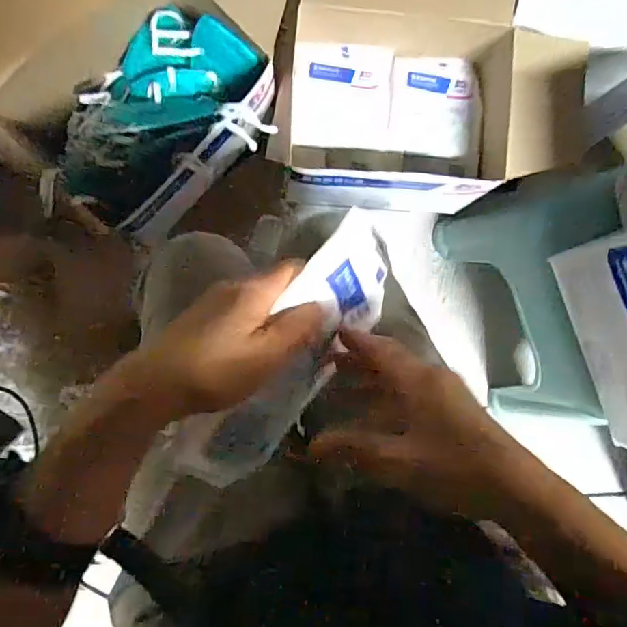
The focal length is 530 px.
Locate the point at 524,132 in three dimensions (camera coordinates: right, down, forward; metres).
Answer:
(0.252, -0.217, 0.636)

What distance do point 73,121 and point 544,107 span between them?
587 millimetres

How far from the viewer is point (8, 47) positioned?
0.523m

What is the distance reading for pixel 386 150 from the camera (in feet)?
2.337

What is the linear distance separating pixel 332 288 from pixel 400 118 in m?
0.457

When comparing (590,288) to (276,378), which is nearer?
(276,378)

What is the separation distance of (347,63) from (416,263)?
1.221 ft

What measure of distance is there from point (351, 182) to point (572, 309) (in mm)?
312

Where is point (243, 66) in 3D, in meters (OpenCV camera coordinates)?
(-0.083, -0.293, 0.632)

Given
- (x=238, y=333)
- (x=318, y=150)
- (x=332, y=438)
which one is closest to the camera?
(x=238, y=333)

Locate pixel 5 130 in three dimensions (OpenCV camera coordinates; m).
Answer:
(-0.353, -0.210, 0.611)

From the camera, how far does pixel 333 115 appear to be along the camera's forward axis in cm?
70.3

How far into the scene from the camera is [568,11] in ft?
2.090

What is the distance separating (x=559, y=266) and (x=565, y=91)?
212 mm

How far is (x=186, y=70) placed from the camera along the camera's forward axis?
0.677 meters

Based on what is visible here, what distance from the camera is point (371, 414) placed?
395 mm

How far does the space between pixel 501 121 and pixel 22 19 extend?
1.749ft

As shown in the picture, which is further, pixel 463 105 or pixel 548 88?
pixel 463 105

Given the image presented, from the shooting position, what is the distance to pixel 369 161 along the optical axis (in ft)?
2.373

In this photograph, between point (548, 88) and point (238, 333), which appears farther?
point (548, 88)

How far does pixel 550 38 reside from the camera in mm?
623

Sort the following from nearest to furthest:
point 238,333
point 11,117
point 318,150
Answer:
point 238,333
point 11,117
point 318,150

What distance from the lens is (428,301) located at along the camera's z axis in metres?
0.972
